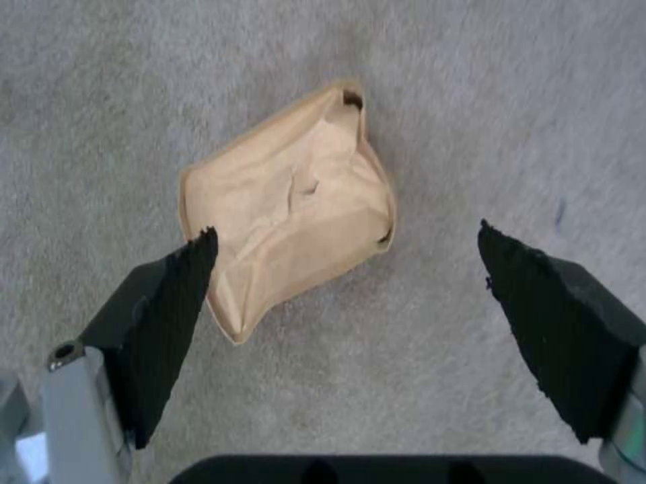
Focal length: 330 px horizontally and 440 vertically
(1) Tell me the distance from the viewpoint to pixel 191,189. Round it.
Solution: Approx. 22 cm
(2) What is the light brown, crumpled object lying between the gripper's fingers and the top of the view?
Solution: A paper bag.
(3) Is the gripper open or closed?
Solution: The gripper is open.
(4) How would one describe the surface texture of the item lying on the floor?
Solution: Creased and wrinkled.
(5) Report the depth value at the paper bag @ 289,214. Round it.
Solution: Approx. 20 cm
